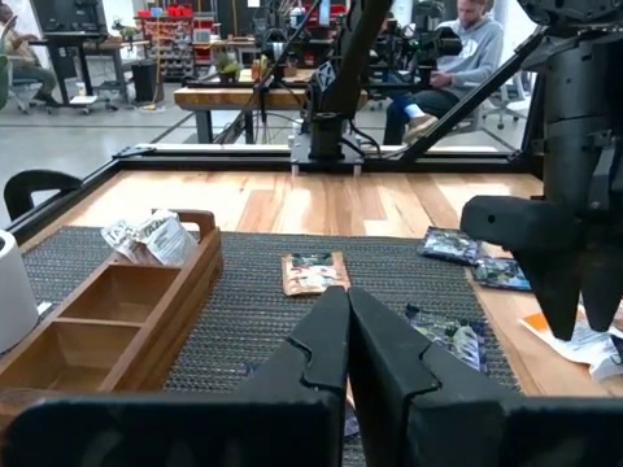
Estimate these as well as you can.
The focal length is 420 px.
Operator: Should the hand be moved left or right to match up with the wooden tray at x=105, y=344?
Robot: left
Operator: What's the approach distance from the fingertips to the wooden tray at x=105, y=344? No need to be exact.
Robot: 17 centimetres
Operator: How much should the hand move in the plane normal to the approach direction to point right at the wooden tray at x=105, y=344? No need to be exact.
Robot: 16 centimetres left, 12 centimetres down
